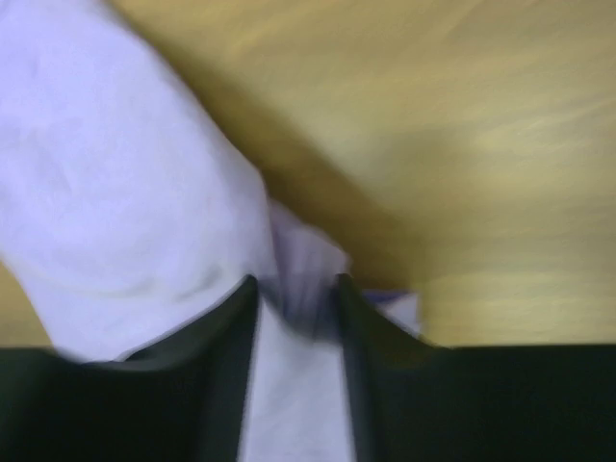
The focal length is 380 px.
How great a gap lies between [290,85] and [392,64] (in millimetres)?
64

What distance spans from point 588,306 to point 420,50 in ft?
0.56

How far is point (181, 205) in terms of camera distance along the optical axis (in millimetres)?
247

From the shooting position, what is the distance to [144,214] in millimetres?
263

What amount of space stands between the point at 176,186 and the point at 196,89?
7.1 cm

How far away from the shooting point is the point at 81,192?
0.28m

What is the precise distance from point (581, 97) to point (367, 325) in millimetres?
183

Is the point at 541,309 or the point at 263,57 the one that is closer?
the point at 541,309

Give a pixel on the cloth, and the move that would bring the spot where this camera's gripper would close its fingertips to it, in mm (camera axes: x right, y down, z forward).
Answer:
(145, 192), offset (-108, -47, 112)

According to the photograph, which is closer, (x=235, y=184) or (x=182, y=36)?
(x=235, y=184)

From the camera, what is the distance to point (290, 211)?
0.25 meters

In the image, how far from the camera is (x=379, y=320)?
9.7cm

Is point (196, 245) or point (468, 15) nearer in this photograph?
point (468, 15)

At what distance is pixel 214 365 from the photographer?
0.08 metres

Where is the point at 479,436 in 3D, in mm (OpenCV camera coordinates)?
(15, 17, 32)

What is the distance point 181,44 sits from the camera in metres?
0.26

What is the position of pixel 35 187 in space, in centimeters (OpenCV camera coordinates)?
(-21.9, -3.7, 30.0)

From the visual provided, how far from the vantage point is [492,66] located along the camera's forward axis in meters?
0.20
